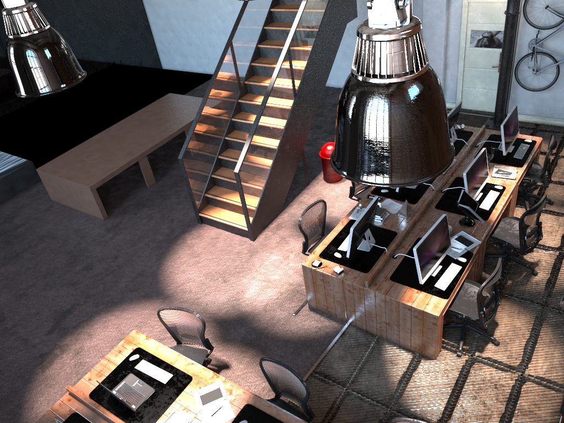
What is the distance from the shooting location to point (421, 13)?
9.65 meters

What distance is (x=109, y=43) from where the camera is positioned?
45.2ft

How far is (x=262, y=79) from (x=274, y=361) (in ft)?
17.4

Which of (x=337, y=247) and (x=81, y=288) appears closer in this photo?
(x=337, y=247)

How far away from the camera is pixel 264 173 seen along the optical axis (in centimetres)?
757

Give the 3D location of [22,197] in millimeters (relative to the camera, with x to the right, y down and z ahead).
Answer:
(-5293, -287, 9976)

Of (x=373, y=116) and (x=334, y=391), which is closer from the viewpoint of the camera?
(x=373, y=116)

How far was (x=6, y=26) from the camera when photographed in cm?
288

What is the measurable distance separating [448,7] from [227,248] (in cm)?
624

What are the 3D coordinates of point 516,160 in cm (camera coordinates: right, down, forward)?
(343, -75, 715)

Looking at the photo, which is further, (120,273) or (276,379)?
(120,273)

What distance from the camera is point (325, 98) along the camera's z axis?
11.8 metres

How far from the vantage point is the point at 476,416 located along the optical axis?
4.90 m

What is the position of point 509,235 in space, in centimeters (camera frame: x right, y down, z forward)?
(293, 31, 629)

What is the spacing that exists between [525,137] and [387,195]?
2584 millimetres

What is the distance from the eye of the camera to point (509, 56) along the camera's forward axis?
8703 millimetres

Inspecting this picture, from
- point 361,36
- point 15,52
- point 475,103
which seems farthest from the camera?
point 475,103

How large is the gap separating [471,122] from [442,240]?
16.8ft

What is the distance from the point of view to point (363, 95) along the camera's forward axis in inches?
61.8

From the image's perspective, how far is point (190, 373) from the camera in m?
4.93

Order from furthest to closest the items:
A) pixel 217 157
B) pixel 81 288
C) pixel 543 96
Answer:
1. pixel 543 96
2. pixel 217 157
3. pixel 81 288

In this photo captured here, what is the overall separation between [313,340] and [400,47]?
4.92 metres

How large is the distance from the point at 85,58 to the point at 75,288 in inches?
324
